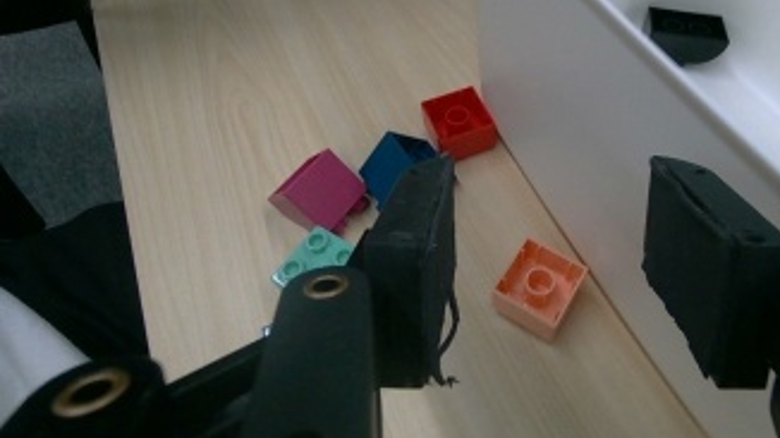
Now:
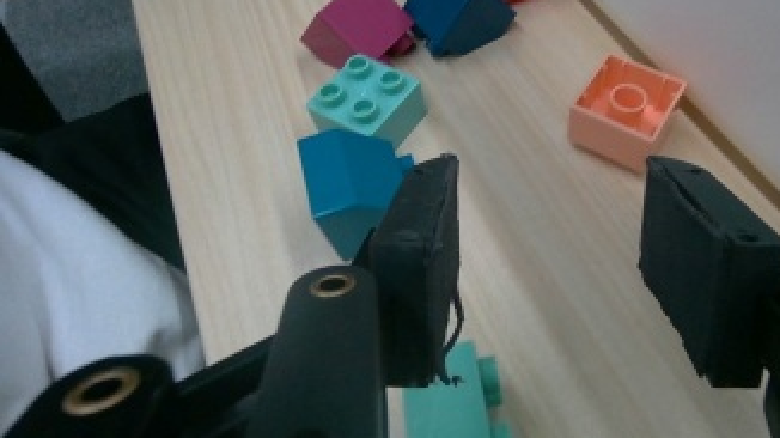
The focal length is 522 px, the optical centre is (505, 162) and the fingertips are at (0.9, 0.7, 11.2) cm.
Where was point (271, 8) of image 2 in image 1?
[242, 156]
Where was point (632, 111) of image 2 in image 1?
[542, 294]
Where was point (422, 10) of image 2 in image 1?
[373, 176]
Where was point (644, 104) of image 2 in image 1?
[553, 287]
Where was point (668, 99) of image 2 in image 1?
[572, 283]
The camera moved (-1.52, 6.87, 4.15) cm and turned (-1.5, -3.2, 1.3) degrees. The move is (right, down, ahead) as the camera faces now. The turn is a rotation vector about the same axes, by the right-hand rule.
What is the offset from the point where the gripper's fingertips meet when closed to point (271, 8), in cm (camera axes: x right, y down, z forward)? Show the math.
Same point in image 1: (242, 156)
Lens distortion: small
With the camera's turn undone = (242, 156) rotated by (1.5, 3.2, -1.3) degrees = (277, 148)
Disparity in y = 148 - 8 = 140 px
Pixels from centre = 148 - 162 = -14 px
Depth = (focal length * move down - pixels from centre * move ahead) / disparity = (522 * 6.87 - (-14) * 4.15) / 140 = (3586.14 - (-58.1)) / 140 = 3644.24 / 140 = 26.0 cm
Right of the camera = (x - centre x) * depth / focal length = (271 - 505) * 26.0 / 522 = -11.7 cm
Down from the camera = (y - centre y) * depth / focal length = (8 - 162) * 26.0 / 522 = -7.7 cm
Offset = (right, down, depth) - fingertips = (-11.7, -7.7, 26.0) - (0.9, 0.7, 11.2) = (-12.6, -8.4, 14.8) cm
Would the fingertips close on that exact spot? no
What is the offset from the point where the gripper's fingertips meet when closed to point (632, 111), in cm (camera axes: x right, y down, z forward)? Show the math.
Same point in image 1: (542, 294)
Lens distortion: small
With the camera's turn undone = (542, 294) rotated by (1.5, 3.2, -1.3) degrees = (574, 279)
Disparity in y = 279 - 111 = 168 px
Pixels from centre = 279 - 162 = 117 px
Depth = (focal length * move down - pixels from centre * move ahead) / disparity = (522 * 6.87 - 117 * 4.15) / 168 = (3586.14 - 485.55) / 168 = 3100.59 / 168 = 18.5 cm
Right of the camera = (x - centre x) * depth / focal length = (632 - 505) * 18.5 / 522 = 4.5 cm
Down from the camera = (y - centre y) * depth / focal length = (111 - 162) * 18.5 / 522 = -1.8 cm
Offset = (right, down, depth) - fingertips = (4.5, -1.8, 18.5) - (0.9, 0.7, 11.2) = (3.6, -2.5, 7.3) cm
Would the fingertips close on that exact spot? no
